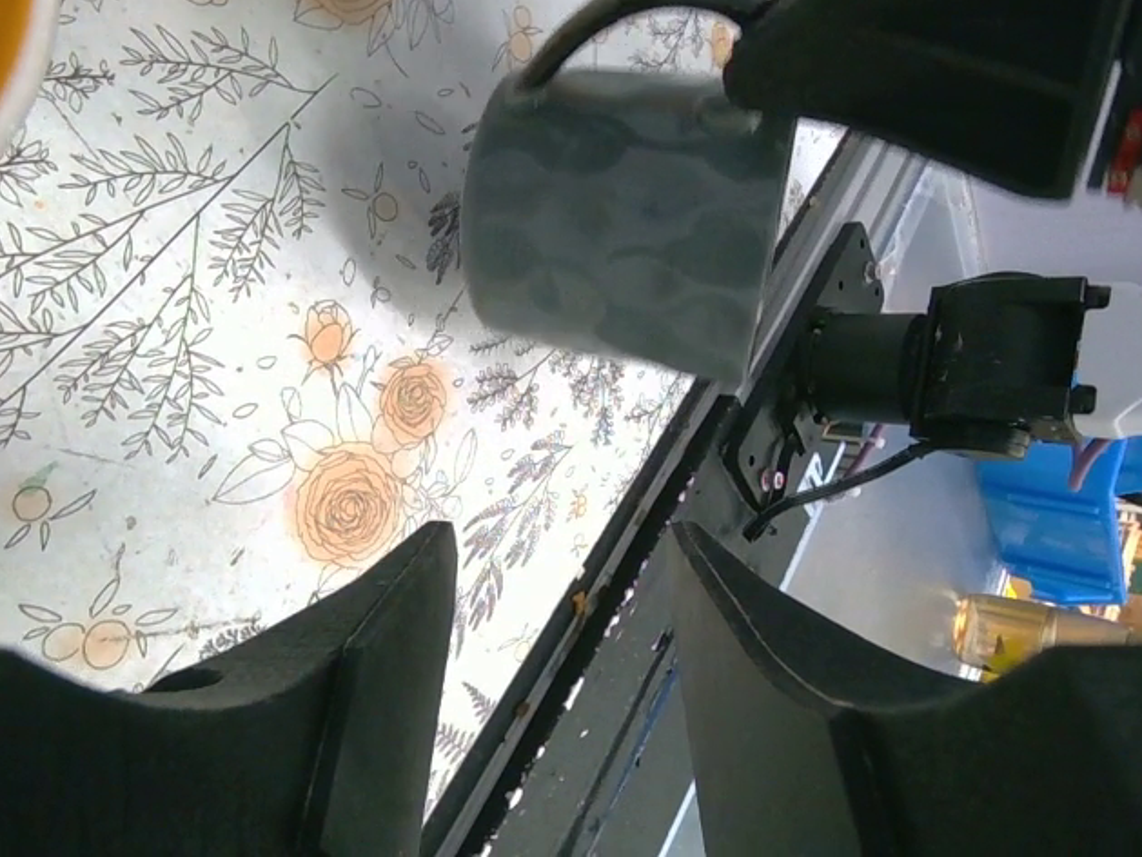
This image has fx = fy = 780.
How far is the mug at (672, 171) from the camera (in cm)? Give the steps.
Actual span ~ 8.4 cm
Opposite edges: (478, 131), (784, 195)
Apparent span = sqrt((784 - 478)**2 + (195 - 131)**2) = 313 px
Distance from the camera = focal length * actual span / apparent span = 780 * 8.4 / 313 = 20.9 cm
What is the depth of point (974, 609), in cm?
74.3
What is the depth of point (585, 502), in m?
0.337
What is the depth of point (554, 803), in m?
0.336
